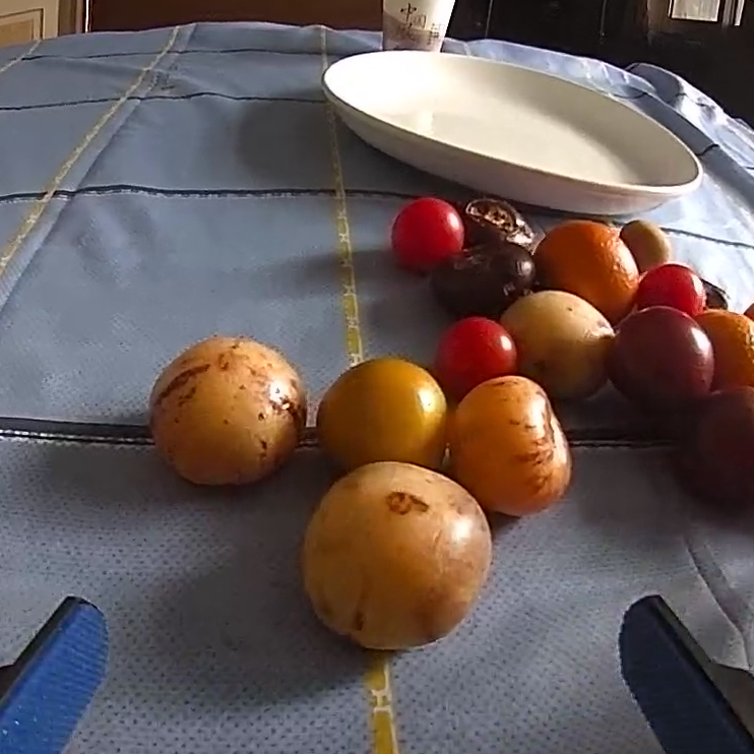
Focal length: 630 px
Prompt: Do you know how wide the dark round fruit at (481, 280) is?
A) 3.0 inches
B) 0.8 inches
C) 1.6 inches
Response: C

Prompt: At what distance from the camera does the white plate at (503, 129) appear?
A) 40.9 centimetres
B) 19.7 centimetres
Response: A

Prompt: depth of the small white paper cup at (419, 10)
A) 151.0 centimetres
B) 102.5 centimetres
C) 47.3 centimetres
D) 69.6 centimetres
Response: C

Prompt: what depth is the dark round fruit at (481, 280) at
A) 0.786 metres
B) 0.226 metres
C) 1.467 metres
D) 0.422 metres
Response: B

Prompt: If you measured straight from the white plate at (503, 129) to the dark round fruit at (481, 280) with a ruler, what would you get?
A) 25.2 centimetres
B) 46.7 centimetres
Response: A

